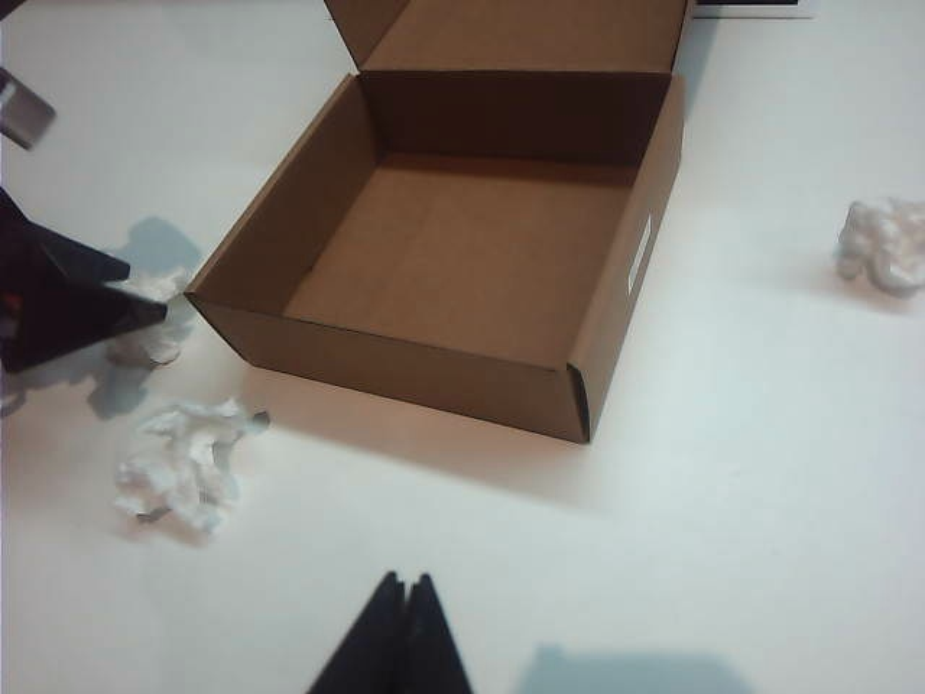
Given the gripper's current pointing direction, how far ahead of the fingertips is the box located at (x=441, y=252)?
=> 29.6 centimetres
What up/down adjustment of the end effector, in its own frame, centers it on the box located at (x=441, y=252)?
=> Down: 7.4 centimetres
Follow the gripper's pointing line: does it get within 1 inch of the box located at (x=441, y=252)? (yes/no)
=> No
